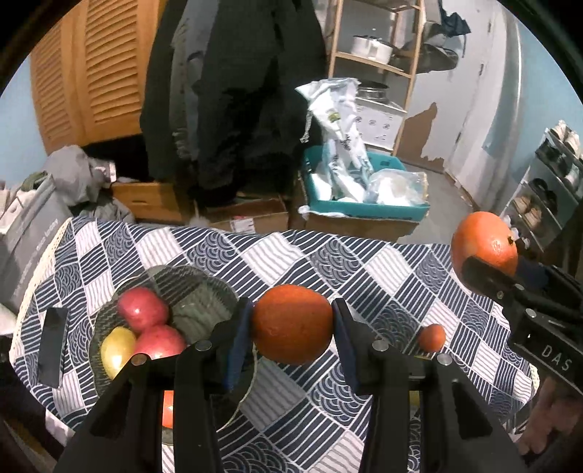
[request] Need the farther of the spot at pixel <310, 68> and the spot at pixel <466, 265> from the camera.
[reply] the spot at pixel <310, 68>
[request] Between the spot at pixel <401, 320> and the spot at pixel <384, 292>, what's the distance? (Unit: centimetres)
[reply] 5.7 cm
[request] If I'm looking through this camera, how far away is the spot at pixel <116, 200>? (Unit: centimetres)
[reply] 71.5 cm
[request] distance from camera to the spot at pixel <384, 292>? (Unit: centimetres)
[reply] 34.7 cm
